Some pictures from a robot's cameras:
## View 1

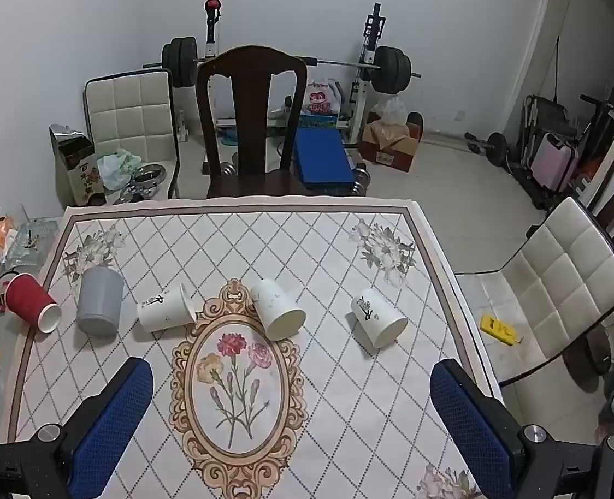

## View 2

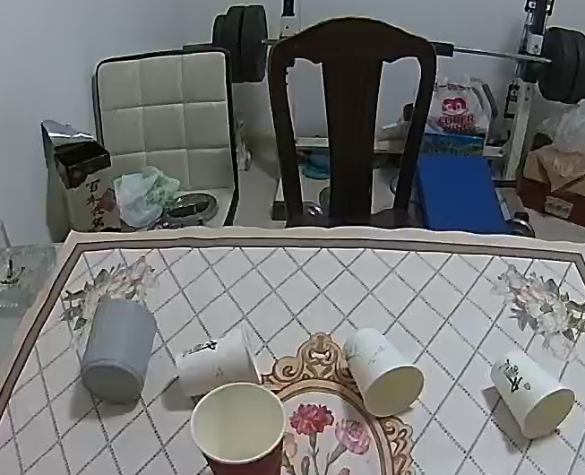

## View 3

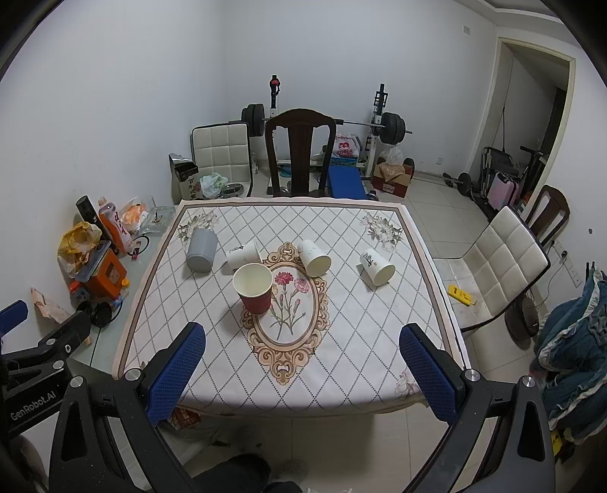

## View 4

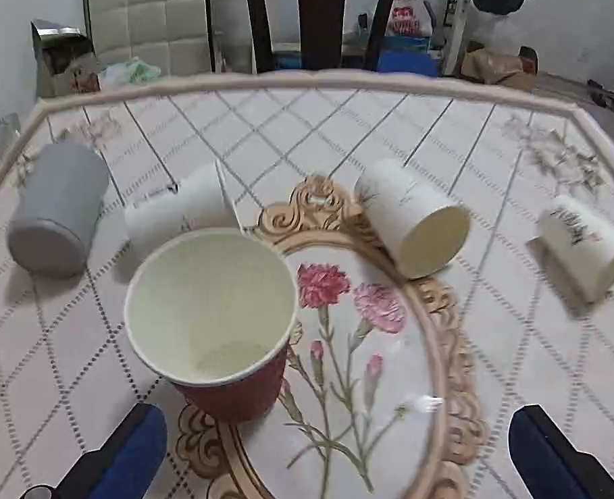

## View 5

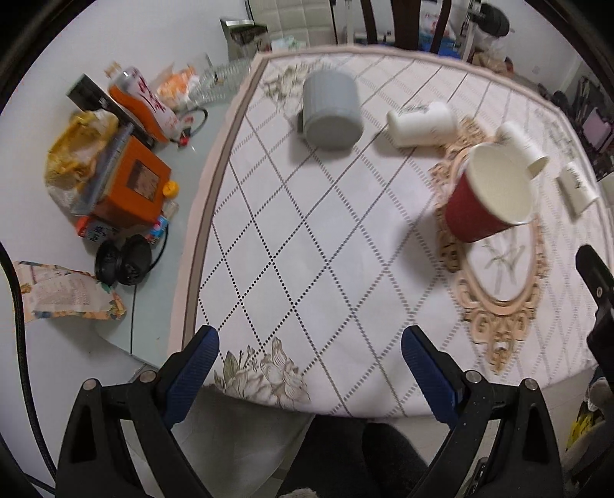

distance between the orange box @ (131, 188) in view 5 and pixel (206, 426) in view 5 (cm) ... 47.5
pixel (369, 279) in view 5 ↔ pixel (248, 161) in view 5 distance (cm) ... 24.3
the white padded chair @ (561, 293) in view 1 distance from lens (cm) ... 86.7
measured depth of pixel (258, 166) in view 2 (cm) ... 262.0
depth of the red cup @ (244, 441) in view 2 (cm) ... 47.5
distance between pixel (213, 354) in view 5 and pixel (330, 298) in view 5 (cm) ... 17.5
